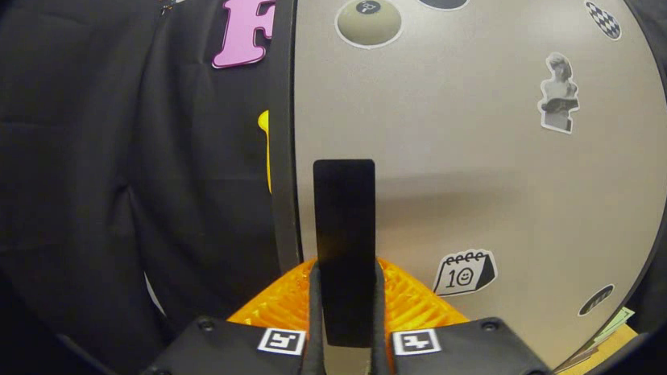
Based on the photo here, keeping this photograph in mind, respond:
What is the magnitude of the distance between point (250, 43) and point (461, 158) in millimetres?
790

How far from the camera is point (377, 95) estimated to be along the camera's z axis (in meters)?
0.153

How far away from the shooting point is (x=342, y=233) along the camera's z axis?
0.425ft

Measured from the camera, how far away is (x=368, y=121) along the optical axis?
0.157 metres

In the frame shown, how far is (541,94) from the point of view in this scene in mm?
127

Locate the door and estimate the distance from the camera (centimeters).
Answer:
(477,138), 14.4 centimeters

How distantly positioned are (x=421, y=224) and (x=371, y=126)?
0.260 feet

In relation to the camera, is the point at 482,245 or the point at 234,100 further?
the point at 234,100

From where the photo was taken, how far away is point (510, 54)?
0.127 m

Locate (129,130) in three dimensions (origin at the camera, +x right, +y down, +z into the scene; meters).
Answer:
(-0.712, -0.185, 0.658)

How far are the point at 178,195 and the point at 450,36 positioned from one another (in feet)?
2.641

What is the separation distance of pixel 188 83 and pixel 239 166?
38.2 centimetres

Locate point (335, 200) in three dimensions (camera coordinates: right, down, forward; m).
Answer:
(0.001, 0.008, 0.128)

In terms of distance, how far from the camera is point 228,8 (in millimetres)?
660

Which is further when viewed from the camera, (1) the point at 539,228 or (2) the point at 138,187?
(2) the point at 138,187

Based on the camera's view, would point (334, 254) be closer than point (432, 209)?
Yes

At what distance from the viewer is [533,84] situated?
12.7 centimetres

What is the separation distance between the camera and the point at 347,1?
0.147 meters
